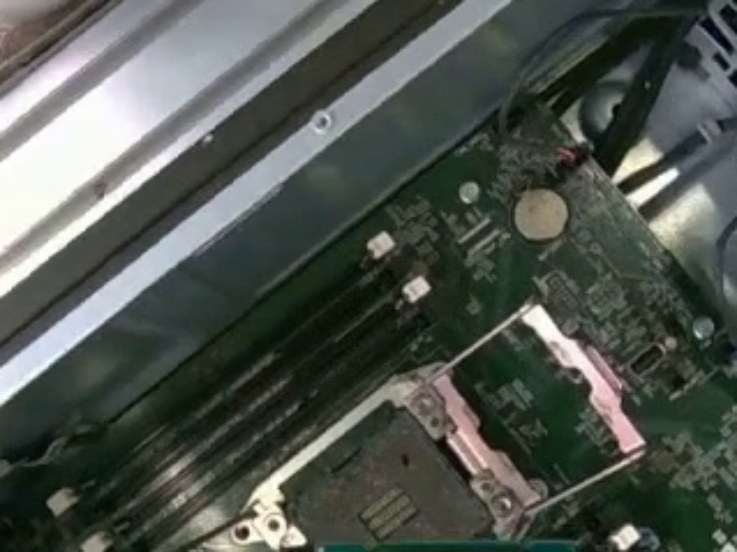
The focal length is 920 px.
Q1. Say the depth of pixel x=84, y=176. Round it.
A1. Approx. 38 cm

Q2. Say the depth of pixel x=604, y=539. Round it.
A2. Approx. 32 cm

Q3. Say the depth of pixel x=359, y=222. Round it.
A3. Approx. 35 cm

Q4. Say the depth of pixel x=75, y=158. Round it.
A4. Approx. 38 cm

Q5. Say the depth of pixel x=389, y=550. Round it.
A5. Approx. 16 cm

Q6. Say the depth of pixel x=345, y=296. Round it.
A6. Approx. 34 cm

